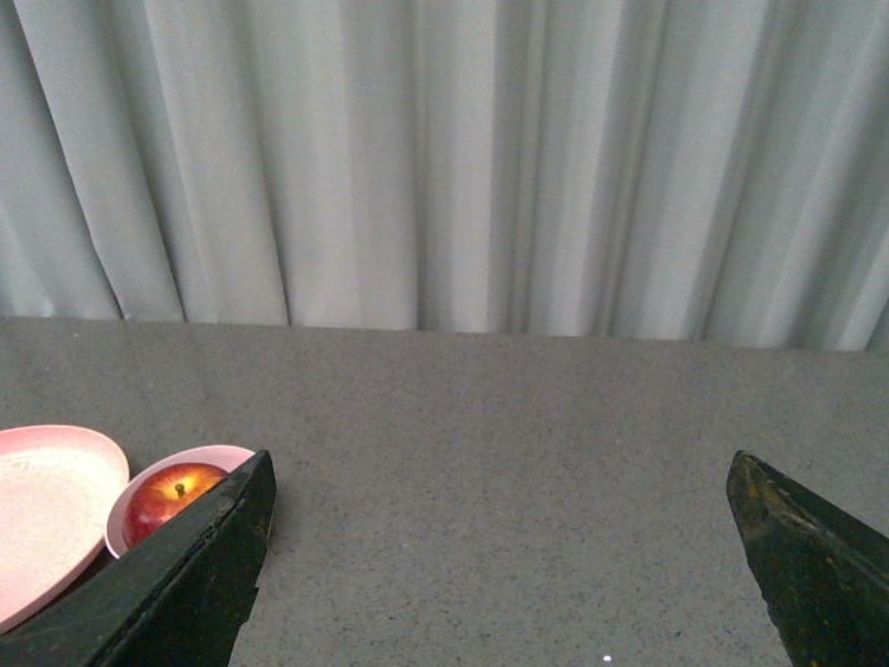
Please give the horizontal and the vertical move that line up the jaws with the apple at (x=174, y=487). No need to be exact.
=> To line the gripper up with the apple at (x=174, y=487), it should move 21 cm left and 23 cm down.
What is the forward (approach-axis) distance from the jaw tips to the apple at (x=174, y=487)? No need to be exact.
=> The axial distance from the jaws to the apple at (x=174, y=487) is 22 cm.
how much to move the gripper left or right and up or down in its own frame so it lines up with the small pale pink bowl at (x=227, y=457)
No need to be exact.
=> The in-plane displacement from the gripper axis to the small pale pink bowl at (x=227, y=457) amounts to 19 cm left and 25 cm down.
